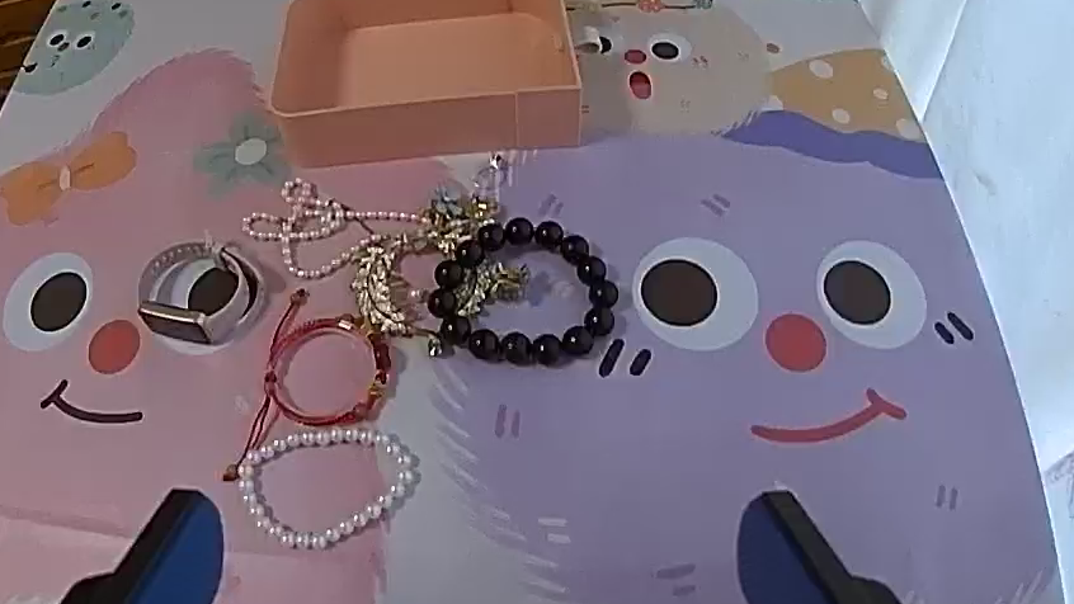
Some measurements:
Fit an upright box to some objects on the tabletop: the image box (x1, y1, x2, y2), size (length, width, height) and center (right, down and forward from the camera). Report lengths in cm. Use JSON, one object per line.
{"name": "smartwatch", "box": [137, 242, 260, 346], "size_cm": [6.3, 6.2, 2.4], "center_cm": [-18.1, -0.7, 39.0]}

